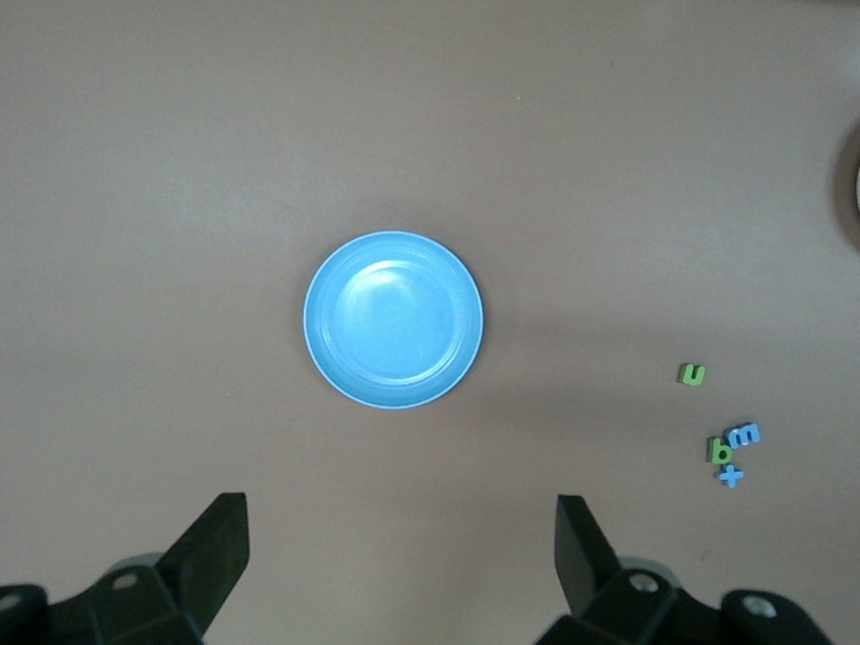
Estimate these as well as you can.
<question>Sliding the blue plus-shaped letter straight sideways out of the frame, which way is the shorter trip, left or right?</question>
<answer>Right</answer>
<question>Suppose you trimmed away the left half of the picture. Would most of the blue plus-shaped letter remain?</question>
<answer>Yes</answer>
